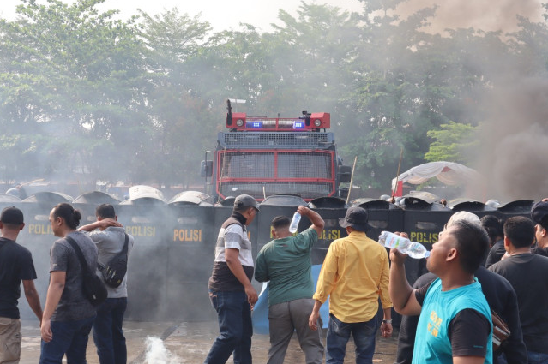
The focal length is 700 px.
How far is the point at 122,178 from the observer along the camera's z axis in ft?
137

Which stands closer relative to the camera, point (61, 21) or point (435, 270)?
point (435, 270)

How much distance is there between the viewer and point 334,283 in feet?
19.1

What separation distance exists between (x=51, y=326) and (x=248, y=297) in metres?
1.77

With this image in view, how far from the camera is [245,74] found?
1668 inches

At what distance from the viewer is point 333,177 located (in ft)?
39.6

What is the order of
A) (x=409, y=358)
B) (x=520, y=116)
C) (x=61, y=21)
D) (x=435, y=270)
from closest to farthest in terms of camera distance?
(x=435, y=270) → (x=409, y=358) → (x=520, y=116) → (x=61, y=21)

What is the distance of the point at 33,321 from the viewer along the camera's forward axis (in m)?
10.2

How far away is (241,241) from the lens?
21.4 ft

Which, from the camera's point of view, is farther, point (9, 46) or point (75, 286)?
point (9, 46)

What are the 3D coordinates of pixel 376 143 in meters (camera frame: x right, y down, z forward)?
(5.59, -2.09, 37.75)

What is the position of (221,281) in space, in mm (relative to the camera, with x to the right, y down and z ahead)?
(-487, 927, 6489)

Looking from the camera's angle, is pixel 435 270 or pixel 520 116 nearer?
pixel 435 270

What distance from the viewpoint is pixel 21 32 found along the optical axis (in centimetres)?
3839

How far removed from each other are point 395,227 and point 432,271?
23.6 ft

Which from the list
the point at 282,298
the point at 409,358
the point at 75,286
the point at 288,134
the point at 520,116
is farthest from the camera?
the point at 520,116

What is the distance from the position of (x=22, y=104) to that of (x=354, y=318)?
3872 cm

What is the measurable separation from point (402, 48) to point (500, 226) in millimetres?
32572

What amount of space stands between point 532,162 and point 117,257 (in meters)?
19.7

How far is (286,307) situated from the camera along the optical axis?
21.0 feet

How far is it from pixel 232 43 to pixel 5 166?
16.3 metres

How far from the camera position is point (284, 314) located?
640 cm

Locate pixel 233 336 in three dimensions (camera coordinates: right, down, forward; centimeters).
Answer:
(-37, 142, 638)
